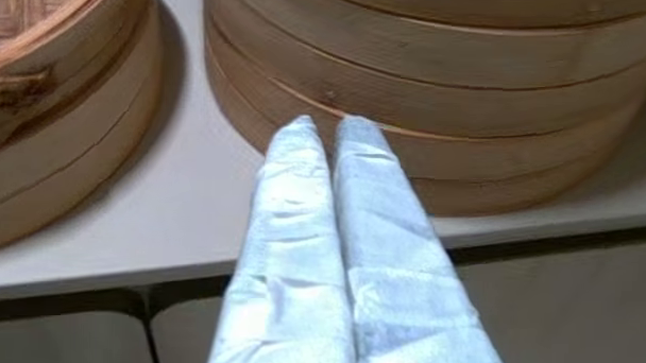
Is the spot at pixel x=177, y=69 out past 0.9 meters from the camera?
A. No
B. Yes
A.
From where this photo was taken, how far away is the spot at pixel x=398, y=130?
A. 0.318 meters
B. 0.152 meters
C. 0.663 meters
A.
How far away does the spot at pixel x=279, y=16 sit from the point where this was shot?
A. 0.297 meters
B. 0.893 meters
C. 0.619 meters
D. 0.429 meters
A.
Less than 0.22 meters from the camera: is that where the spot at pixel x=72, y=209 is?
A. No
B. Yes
A.
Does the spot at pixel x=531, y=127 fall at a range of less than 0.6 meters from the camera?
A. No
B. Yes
B.
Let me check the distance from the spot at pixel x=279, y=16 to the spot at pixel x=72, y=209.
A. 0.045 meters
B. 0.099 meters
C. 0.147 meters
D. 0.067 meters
C.
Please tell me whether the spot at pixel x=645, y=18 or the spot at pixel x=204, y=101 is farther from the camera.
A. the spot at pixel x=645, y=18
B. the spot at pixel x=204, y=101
B.
